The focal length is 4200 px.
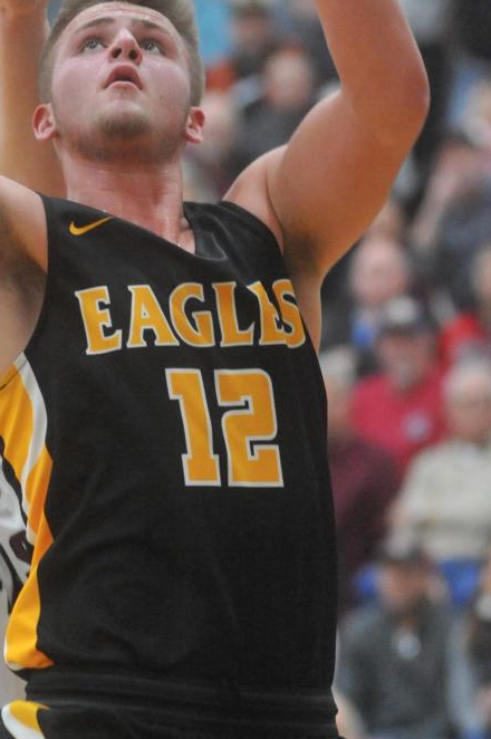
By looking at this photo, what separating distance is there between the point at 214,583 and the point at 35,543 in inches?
14.3

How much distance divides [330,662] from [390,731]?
30.8 feet

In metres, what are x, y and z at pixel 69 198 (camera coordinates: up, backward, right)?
(0.31, -7.59, -0.32)

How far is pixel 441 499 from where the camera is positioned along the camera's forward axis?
58.0 ft

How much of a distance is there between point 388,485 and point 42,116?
1034 centimetres

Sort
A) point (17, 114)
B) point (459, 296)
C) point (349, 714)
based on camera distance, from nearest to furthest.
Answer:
1. point (17, 114)
2. point (349, 714)
3. point (459, 296)

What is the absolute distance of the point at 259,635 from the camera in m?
6.78

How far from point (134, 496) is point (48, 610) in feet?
0.76

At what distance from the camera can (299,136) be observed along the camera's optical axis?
7.72m

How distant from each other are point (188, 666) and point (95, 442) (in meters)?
0.42

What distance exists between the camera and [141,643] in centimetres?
663

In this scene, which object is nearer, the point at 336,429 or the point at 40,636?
the point at 40,636

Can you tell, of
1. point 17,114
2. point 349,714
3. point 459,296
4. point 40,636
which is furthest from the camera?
point 459,296

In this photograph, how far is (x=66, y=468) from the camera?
6.82 meters

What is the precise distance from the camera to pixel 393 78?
24.1 ft

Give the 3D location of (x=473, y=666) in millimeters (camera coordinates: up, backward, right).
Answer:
(-1138, -16142, 873)

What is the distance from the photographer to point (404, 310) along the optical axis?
63.2 feet

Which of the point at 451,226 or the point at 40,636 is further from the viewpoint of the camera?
the point at 451,226

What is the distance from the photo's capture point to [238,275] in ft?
24.0

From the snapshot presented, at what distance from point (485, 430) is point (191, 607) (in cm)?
1113

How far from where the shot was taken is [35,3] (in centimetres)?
846

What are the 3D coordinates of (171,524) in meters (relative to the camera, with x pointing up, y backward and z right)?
(-0.25, -6.74, -0.12)

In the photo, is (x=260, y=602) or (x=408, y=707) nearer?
(x=260, y=602)
